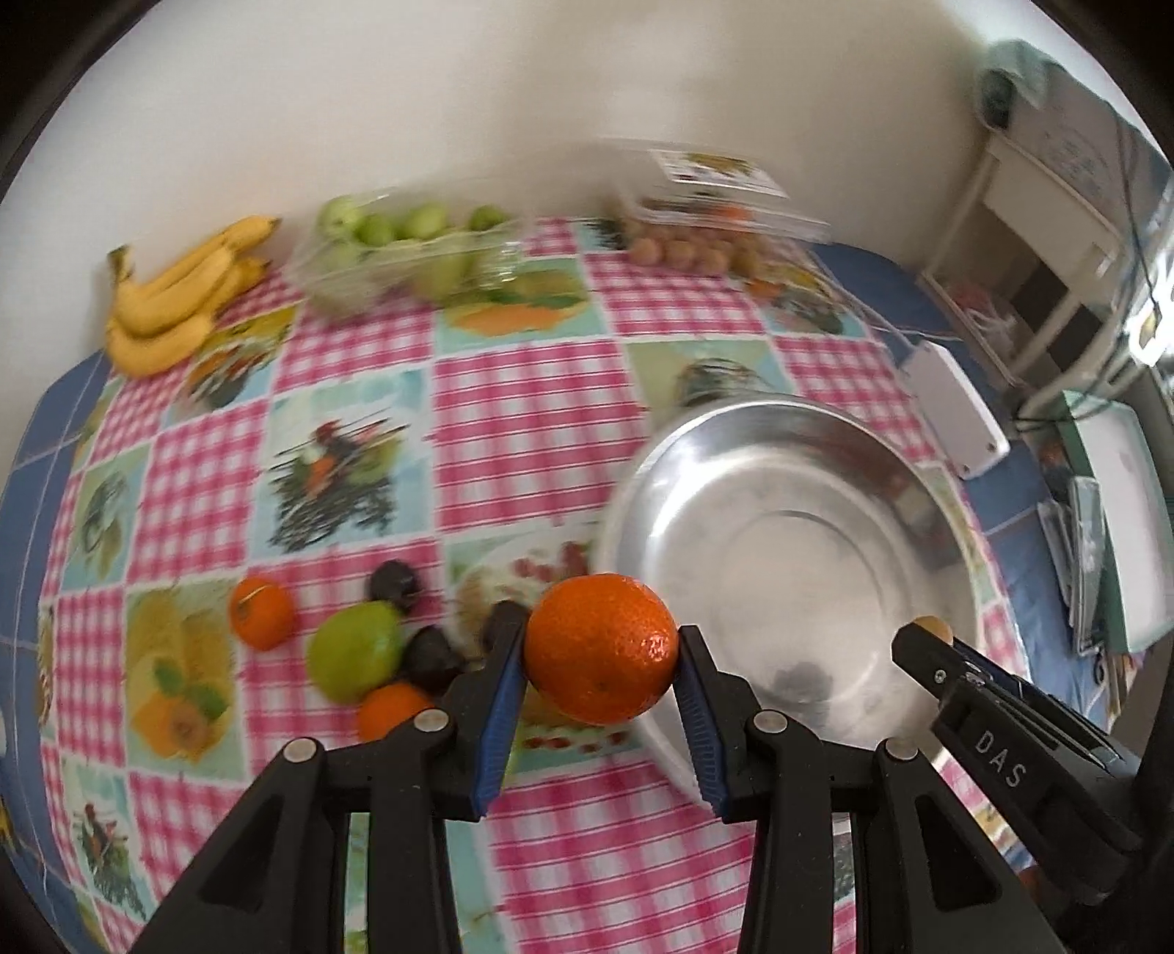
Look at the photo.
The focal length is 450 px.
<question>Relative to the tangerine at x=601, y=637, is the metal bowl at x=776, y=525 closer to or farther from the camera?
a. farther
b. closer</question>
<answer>a</answer>
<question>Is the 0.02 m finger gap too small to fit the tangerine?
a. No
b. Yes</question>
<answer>b</answer>
